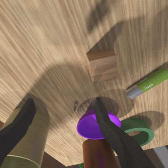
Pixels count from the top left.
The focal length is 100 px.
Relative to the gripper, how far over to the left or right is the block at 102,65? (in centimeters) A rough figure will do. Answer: Right 5 centimeters
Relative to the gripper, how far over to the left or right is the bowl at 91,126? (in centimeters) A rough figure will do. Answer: Right 5 centimeters
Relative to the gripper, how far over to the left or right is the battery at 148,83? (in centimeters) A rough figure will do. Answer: Right 13 centimeters
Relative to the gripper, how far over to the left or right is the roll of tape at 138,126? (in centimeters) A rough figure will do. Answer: Right 15 centimeters
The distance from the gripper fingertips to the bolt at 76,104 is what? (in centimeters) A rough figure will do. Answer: 8 centimeters
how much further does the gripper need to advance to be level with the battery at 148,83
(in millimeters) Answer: 46 millimeters
